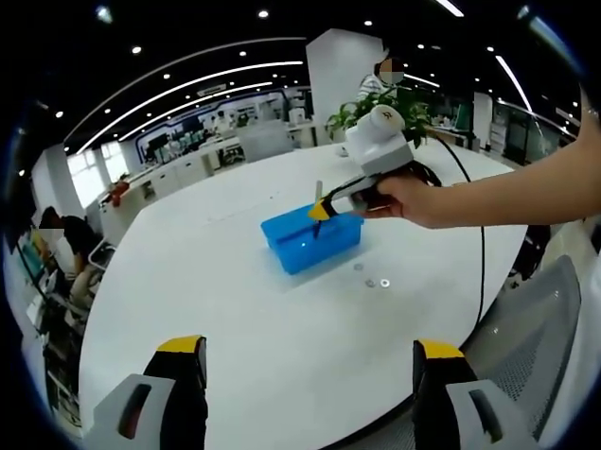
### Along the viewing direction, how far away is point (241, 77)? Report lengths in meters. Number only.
4.067

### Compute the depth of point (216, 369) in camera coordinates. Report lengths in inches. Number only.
8.0

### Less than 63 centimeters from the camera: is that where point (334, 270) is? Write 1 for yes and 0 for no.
1

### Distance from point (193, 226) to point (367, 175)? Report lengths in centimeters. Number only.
53.4

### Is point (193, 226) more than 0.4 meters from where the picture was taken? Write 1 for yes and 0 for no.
1

